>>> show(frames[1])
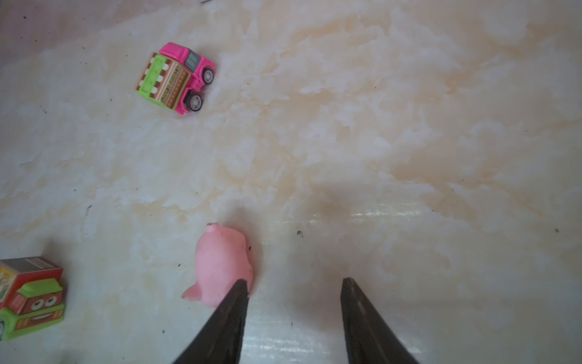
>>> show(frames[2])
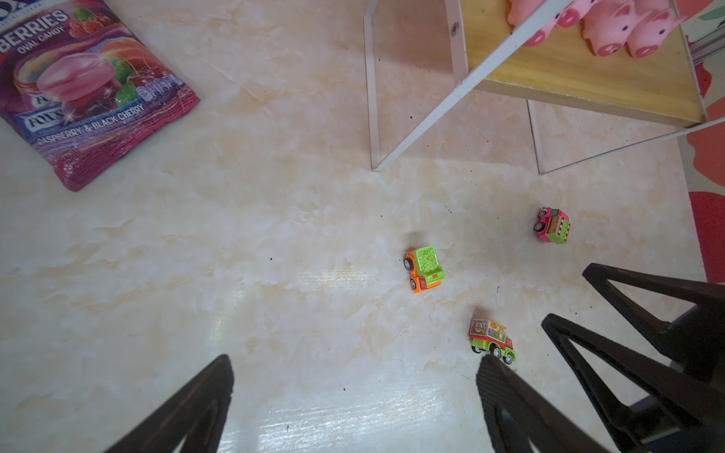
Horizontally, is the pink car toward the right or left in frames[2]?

right

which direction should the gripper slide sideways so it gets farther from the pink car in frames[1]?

right

